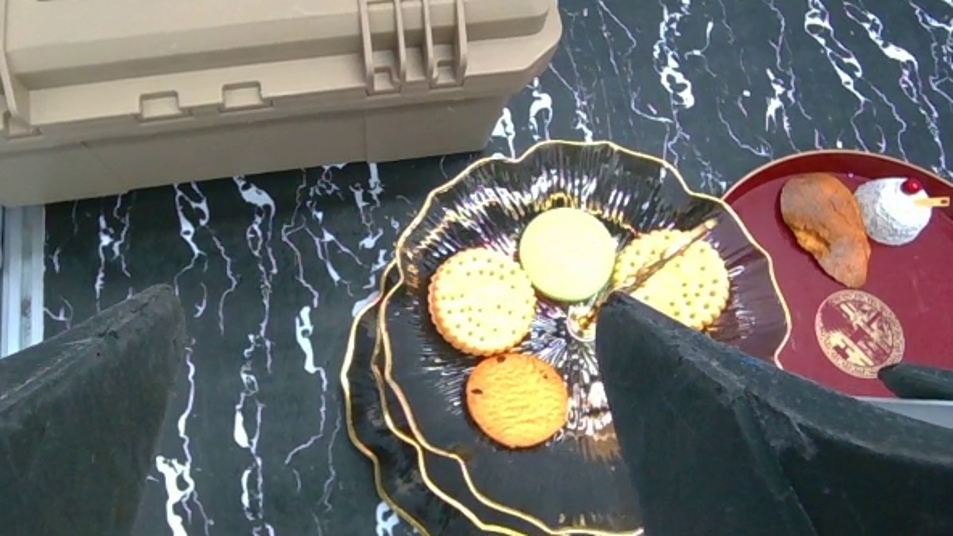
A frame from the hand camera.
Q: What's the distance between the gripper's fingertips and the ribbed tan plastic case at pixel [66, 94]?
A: 33.0cm
